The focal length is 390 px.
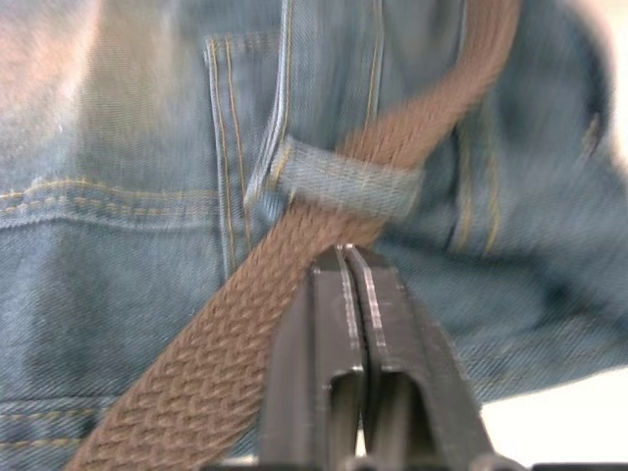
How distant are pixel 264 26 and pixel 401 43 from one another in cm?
5.5

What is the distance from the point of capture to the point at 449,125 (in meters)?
0.12

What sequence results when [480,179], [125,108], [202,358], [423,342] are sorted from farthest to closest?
[125,108] → [480,179] → [202,358] → [423,342]

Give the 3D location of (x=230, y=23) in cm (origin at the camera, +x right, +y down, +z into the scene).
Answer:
(-3.4, -8.5, 15.4)

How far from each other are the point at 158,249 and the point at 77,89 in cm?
7.7

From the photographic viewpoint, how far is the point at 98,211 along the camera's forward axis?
0.384ft

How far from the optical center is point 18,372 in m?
0.10

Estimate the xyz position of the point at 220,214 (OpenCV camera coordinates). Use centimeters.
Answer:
(-2.8, -0.6, 11.8)

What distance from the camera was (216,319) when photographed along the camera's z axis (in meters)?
0.09

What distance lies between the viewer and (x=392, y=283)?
2.82 inches

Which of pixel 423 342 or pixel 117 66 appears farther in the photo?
pixel 117 66

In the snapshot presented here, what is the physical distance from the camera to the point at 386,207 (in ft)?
0.34

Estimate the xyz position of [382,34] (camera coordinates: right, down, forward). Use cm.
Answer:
(2.4, -7.1, 13.6)

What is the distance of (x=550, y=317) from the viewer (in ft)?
0.34

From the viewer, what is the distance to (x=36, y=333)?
9.9 cm

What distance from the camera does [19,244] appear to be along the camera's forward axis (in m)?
0.11

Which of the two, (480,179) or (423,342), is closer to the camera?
(423,342)

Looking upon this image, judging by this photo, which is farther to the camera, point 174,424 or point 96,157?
point 96,157

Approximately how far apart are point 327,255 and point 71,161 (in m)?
0.10

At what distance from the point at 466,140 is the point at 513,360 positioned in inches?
2.54

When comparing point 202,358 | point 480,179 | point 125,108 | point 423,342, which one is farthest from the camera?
point 125,108

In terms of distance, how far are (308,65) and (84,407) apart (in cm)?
11.4

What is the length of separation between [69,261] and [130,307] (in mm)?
25
